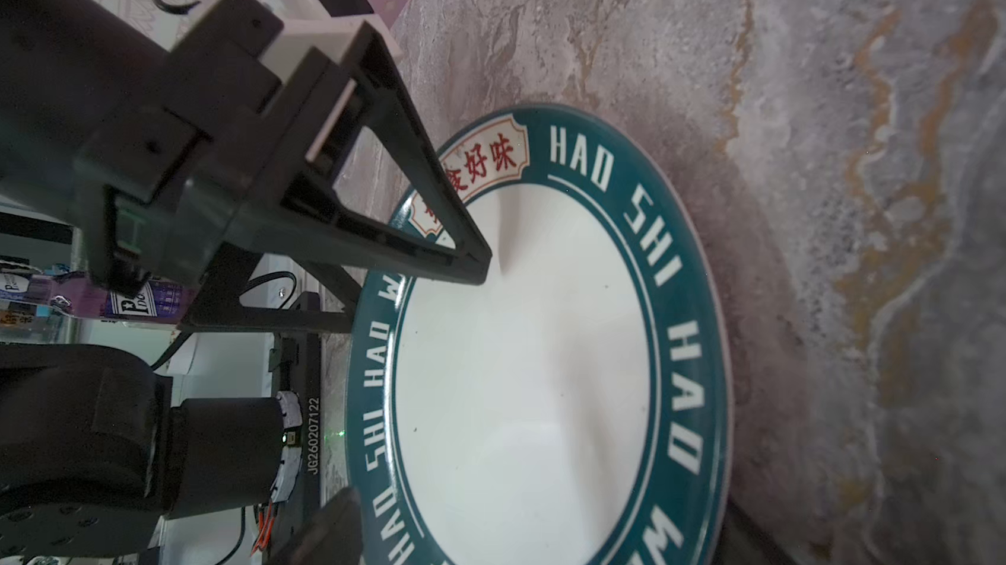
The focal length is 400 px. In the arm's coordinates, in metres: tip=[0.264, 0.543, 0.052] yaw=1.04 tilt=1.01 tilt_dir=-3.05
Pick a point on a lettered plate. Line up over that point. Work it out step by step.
Lettered plate: pixel (539, 433)
Going straight down, the gripper lands at: (581, 492)
Offset right in the picture ≈ -0.015 m
Offset up in the picture ≈ 0.014 m
Picture right, in the arm's axes = (cos(yaw), sin(yaw)) = (cos(1.04), sin(1.04)) = (0.506, 0.862)
Picture up, in the arm's axes = (-sin(yaw), cos(yaw)) = (-0.862, 0.506)
Move = offset right * picture right + offset up * picture up = -0.015 * (0.506, 0.862) + 0.014 * (-0.862, 0.506) = (-0.020, -0.006) m
Goal = tip + move = (0.264, 0.543) + (-0.020, -0.006) = (0.244, 0.537) m
Length of the move = sqrt((-0.020)^2 + (-0.006)^2) = 0.021 m
Lined up before the move (within 0.02 m)? 0.021 >= 0.02, so no
